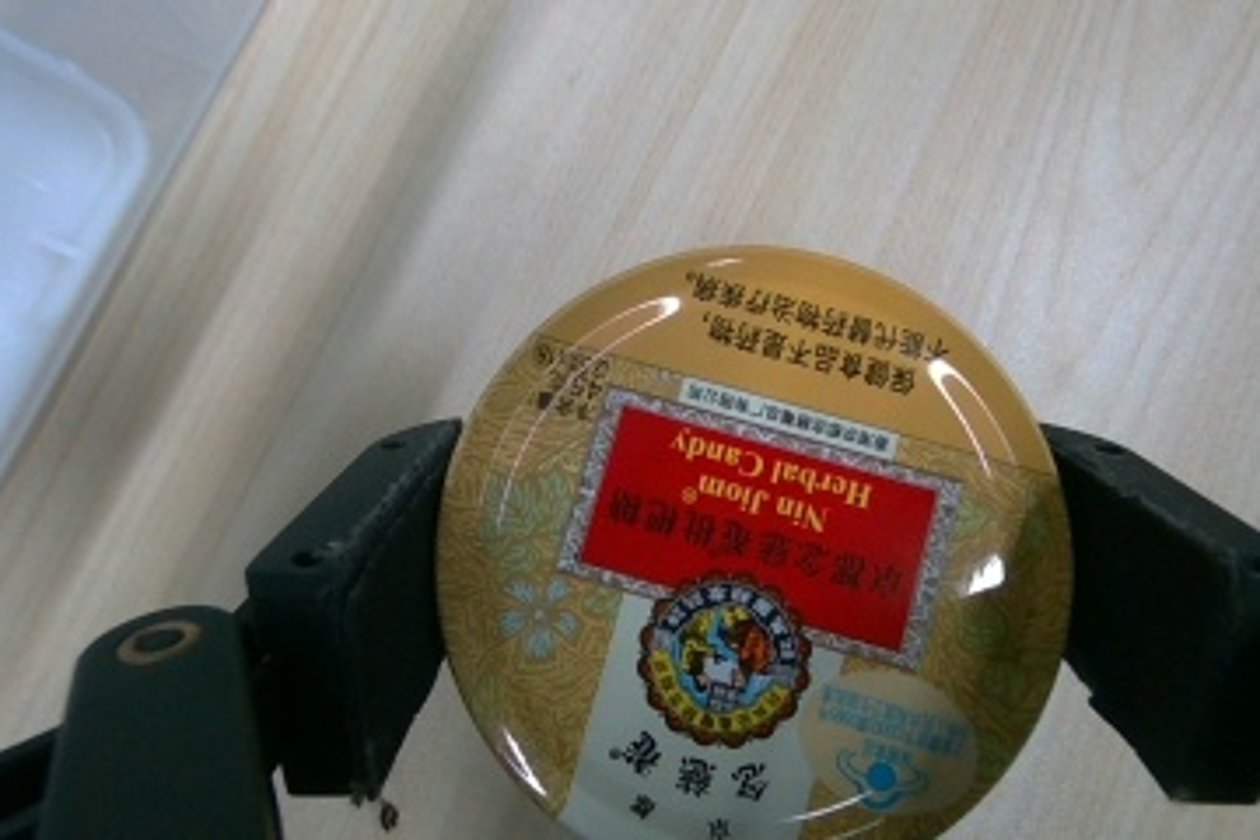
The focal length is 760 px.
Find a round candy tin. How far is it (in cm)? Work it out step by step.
Location: (757, 568)
Edges: (442, 544), (1065, 544)
Size in pixels = 1065 - 442 = 623 px
Real size: about 6.5 cm
Depth = focal length * real size / size in pixels = 760 * 6.5 / 623 = 7.9 cm
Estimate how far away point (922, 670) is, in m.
0.076
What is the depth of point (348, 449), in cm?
12.9
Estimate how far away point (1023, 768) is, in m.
0.124
